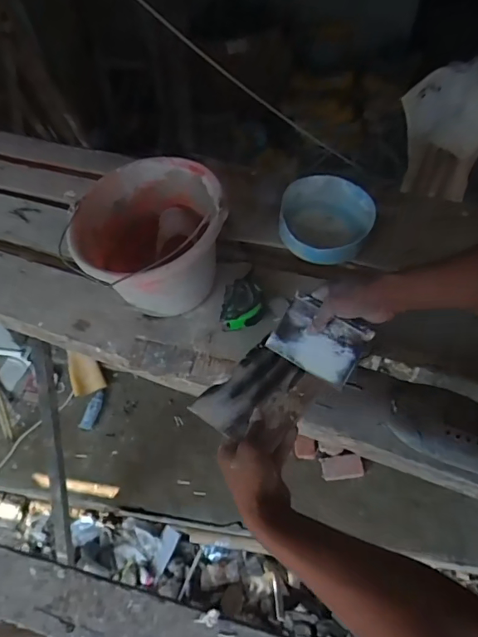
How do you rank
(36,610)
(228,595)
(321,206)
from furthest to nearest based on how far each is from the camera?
(228,595) > (321,206) > (36,610)

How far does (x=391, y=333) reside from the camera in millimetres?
690

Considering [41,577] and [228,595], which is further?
[228,595]

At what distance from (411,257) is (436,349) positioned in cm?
17.9

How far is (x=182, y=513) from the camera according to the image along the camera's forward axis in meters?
2.427

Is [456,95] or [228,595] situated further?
[228,595]

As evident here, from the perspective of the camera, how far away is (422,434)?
62.6 centimetres

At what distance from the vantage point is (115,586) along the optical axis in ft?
1.927

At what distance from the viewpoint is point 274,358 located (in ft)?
2.107

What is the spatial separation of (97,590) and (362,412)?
1.392 ft

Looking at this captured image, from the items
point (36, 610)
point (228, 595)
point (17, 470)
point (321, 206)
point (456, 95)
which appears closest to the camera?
point (36, 610)

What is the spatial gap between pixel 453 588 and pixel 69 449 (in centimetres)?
252.7

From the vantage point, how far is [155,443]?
2513 mm

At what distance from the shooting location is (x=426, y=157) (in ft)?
4.151

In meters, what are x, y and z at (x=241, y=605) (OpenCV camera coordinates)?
(0.010, 1.374, 2.227)

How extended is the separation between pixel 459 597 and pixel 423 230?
2.110ft

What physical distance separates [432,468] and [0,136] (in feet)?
3.552

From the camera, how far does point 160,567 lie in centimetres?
238.7

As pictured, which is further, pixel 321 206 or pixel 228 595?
pixel 228 595

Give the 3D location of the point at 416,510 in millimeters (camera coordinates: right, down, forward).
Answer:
(882, 956, 2319)

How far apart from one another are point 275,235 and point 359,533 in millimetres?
1955

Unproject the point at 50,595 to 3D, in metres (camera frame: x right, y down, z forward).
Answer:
(-0.237, 0.347, 0.584)

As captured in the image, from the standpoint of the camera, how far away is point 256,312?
73.2 centimetres
